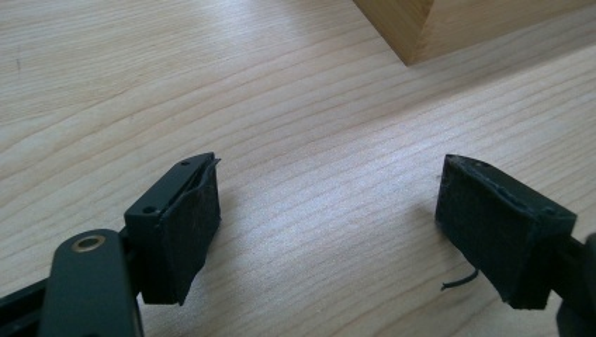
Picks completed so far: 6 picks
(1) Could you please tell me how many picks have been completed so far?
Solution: 6 picks
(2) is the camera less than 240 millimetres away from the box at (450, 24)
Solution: yes
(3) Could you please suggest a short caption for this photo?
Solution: Open gripper above a wooden surface
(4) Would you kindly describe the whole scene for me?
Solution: Two black gripper fingers reach in from the lower left and lower right, held apart over a pale wooden surface with visible grain. The corner of a light brown wooden object shows at the top right. Nothing is held between the fingers.
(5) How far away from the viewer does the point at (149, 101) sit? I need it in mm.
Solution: about 128 millimetres
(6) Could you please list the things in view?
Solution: Two black gripper fingers, a wood-grain surface, part of a wooden object
